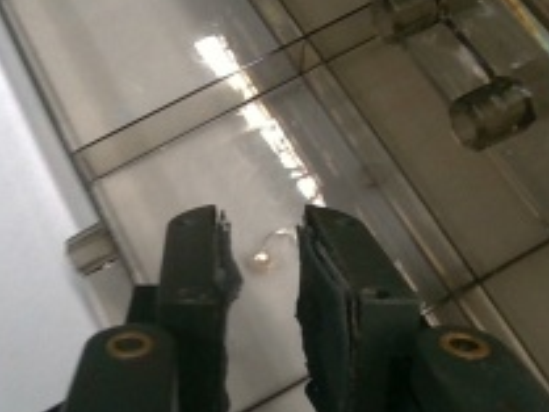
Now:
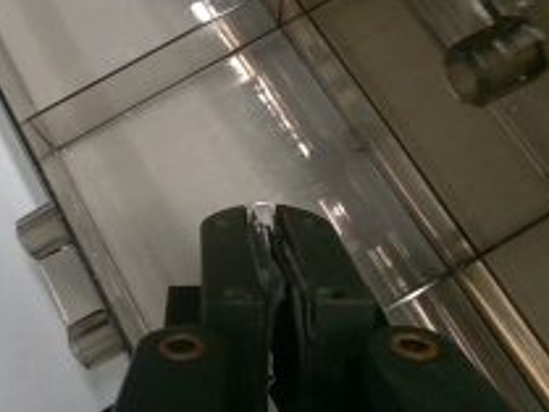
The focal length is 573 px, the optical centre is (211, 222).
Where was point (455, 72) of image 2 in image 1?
[458, 121]
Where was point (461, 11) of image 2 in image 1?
[462, 71]
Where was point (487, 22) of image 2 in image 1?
[484, 81]
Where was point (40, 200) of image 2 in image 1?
[87, 222]
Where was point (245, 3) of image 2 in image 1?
[271, 55]
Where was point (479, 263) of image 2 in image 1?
[478, 288]
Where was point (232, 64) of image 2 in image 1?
[257, 107]
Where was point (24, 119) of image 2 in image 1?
[78, 148]
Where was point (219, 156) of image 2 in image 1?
[244, 188]
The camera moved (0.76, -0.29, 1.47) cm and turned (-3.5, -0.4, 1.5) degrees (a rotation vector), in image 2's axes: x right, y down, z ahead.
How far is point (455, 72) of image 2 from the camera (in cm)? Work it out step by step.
Match in image 1: (458, 121)
Lens distortion: small
With the camera's turn undone = (458, 121) rotated by (3.5, 0.4, -1.5) degrees = (463, 77)
Disparity in x = 463 − 455 = 8 px, too small to triangulate
Depth by eye ≈ 8.3 cm
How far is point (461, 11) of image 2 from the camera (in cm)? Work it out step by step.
Match in image 1: (462, 71)
Lens distortion: small
With the camera's turn undone = (462, 71) rotated by (3.5, 0.4, -1.5) degrees = (467, 26)
Disparity in y = 26 − 11 = 15 px
Pixels from centre = 26 − 222 = -196 px
Depth = (focal length × move down − pixels from centre × move ahead) / disparity = (573 × (-0.29) − (-196) × 1.47) / 15 = (-166.17 − (-288.12)) / 15 = 121.95 / 15 = 8.1 cm
